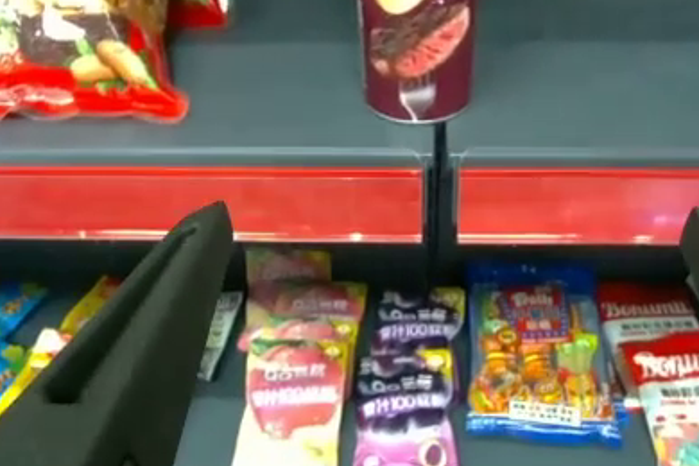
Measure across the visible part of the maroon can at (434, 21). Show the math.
Physical size ≈ 6.0 cm
Edge pixels: (361, 21), (475, 21)
Size in the image = 475 − 361 = 114 px
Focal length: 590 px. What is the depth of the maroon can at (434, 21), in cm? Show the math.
Depth = focal length × physical size / size in the image = 590 × 6.0 / 114 = 31.1 cm
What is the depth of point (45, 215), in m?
0.326
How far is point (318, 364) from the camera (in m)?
0.653
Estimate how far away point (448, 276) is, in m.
0.764
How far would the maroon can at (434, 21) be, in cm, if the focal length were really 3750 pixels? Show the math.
Depth = focal length × physical size / size in the image = 3750 × 6.0 / 114 = 197.4 cm
